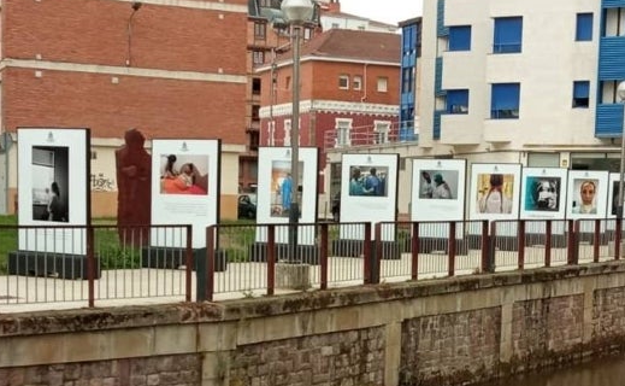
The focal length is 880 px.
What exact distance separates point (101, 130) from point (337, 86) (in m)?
33.8

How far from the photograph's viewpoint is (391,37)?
256 ft

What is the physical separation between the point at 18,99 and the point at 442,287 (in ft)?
85.9

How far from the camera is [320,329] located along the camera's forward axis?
1250 centimetres

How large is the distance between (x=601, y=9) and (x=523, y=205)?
61.8 ft

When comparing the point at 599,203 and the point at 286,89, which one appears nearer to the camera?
the point at 599,203

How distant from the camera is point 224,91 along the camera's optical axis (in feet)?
135

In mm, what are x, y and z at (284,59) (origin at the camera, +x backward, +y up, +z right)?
(-75683, 11442, -2382)

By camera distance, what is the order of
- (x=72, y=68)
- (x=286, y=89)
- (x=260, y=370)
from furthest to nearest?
1. (x=286, y=89)
2. (x=72, y=68)
3. (x=260, y=370)

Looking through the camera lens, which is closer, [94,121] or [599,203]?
[599,203]

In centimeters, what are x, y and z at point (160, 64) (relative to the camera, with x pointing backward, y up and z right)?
(-3949, 576, -681)

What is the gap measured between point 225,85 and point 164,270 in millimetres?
30479

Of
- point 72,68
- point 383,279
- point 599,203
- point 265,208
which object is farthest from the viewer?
point 72,68

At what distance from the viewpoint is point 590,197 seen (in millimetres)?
25740

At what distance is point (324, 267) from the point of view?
13.0m

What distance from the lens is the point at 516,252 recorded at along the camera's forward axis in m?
17.4

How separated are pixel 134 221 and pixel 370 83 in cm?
5549

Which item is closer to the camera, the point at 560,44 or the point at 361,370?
the point at 361,370

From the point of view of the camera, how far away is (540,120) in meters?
40.4

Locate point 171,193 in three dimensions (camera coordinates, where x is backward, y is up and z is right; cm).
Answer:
(-1541, -1, -247)

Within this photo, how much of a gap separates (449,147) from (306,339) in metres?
34.3

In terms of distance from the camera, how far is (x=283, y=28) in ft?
49.1

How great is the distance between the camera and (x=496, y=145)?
137ft
